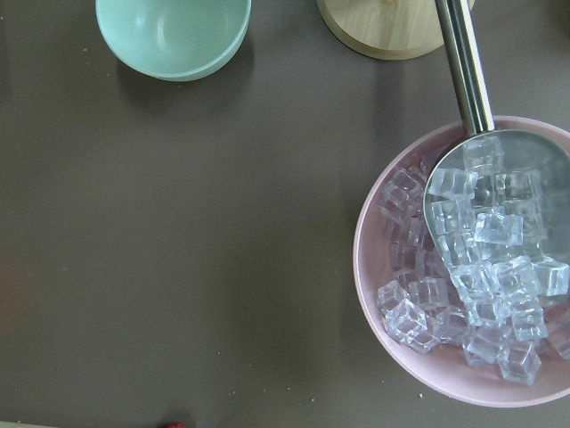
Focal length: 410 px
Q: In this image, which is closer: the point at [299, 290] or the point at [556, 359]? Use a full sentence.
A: Checking the point at [299, 290] against the point at [556, 359], the one with less depth is the point at [556, 359].
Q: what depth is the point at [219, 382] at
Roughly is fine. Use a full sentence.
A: The photo places the point at [219, 382] at a depth of 15 inches.
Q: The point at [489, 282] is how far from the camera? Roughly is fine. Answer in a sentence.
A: The distance from the camera to the point at [489, 282] comes out to 11 inches.
